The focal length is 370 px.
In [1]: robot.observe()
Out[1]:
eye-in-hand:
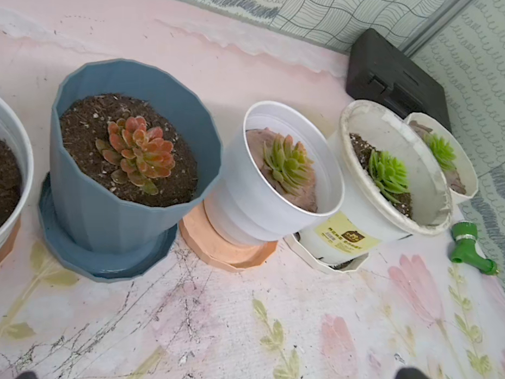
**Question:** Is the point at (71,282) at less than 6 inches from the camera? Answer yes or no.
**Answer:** no

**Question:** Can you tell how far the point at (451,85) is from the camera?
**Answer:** 35.3 inches

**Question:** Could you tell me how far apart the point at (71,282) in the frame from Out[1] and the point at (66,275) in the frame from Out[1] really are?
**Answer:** 0.3 inches

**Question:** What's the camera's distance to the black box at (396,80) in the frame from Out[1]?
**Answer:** 30.2 inches

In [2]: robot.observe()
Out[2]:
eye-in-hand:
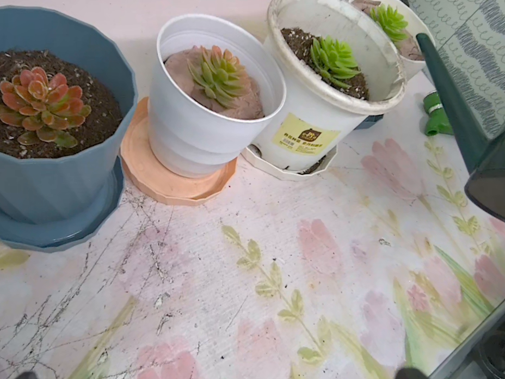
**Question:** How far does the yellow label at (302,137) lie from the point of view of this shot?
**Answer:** 16.3 inches

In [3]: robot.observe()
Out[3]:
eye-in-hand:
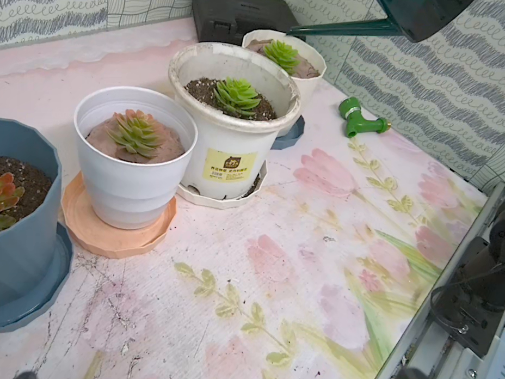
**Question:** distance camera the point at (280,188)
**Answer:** 22.3 inches

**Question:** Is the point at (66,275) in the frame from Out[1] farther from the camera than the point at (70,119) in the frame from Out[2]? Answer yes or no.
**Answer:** yes

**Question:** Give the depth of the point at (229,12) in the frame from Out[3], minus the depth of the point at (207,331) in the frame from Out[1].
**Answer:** 16.3 inches

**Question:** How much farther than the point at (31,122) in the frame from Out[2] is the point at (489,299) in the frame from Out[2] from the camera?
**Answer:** 10.9 inches

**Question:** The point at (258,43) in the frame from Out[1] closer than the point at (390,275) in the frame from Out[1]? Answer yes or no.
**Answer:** no

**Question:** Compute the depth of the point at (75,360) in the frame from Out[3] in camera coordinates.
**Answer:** 12.9 inches

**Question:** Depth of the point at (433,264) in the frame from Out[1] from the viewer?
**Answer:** 25.3 inches

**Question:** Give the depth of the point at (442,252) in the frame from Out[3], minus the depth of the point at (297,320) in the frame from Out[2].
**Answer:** 7.8 inches

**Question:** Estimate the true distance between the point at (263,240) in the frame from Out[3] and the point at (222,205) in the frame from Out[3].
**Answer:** 2.7 inches

